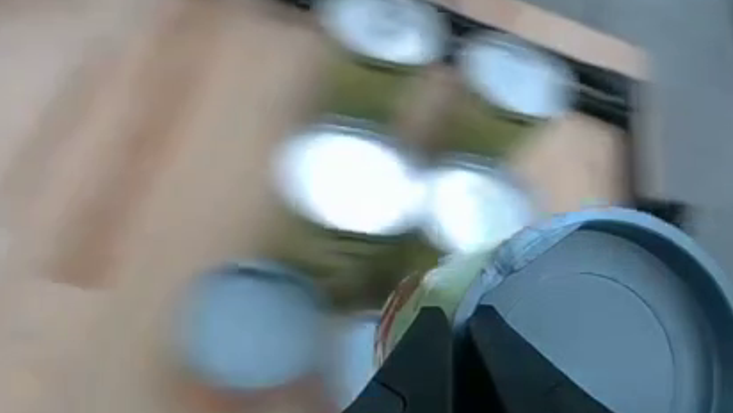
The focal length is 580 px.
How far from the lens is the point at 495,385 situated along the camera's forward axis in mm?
72

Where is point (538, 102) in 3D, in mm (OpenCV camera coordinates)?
(108, -65, 360)

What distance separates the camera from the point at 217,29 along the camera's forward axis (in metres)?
0.643

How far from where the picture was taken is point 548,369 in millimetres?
77

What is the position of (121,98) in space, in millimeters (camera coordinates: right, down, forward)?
(-230, -101, 562)

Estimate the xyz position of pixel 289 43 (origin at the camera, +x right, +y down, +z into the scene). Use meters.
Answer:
(-0.085, -0.181, 0.662)

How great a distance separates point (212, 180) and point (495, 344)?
0.487 meters

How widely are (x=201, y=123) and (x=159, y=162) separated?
6.1cm

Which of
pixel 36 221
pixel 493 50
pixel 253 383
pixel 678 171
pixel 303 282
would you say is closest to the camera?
pixel 253 383

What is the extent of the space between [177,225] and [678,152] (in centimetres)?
236.6

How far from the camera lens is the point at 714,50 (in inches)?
112.77

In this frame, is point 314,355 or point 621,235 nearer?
point 621,235

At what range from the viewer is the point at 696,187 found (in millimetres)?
2265

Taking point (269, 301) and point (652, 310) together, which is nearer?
point (652, 310)

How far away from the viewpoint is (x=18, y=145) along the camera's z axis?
50.7cm

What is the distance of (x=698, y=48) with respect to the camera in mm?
2818

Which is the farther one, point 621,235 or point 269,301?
point 269,301

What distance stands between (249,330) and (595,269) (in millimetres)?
198

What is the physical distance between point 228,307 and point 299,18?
0.485m

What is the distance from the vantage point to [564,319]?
116 mm

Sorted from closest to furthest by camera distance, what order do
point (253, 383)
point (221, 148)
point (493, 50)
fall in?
1. point (253, 383)
2. point (493, 50)
3. point (221, 148)

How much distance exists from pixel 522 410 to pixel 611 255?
2.55 inches

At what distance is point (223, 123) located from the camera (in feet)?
1.900
